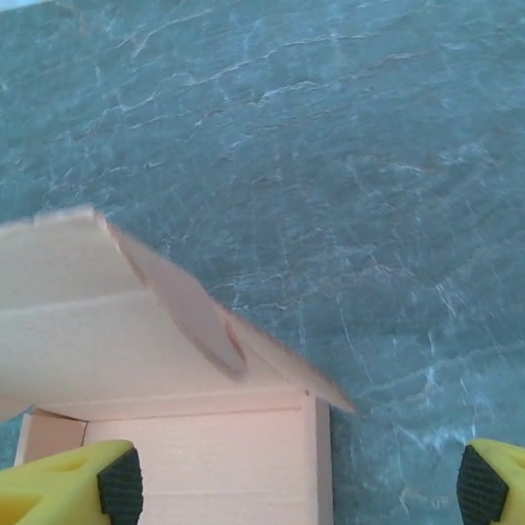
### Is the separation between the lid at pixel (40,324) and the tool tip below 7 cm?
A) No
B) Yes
A

